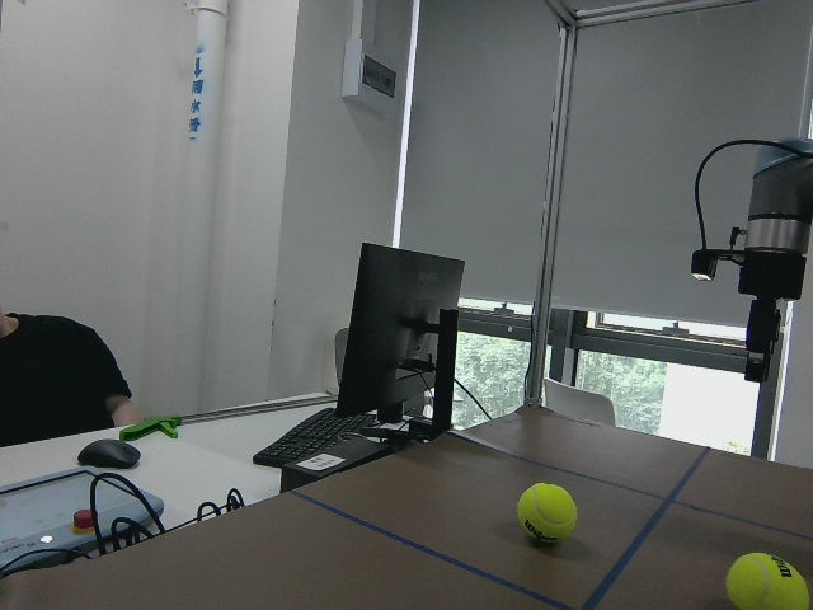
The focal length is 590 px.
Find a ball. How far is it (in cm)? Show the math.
Position in the image: (546, 508)
Edge pixels: (518, 513), (576, 513)
Apparent span = 576 - 518 = 58 px
Real span ~ 6.6 cm
Distance from the camera = focal length * real span / apparent span = 590 * 6.6 / 58 = 67.1 cm
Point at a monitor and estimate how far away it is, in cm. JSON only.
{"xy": [402, 333], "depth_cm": 120.7}
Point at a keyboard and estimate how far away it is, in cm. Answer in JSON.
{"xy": [323, 428], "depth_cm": 139.0}
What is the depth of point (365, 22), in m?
2.65
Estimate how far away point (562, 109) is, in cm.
136.8
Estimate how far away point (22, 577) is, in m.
0.52
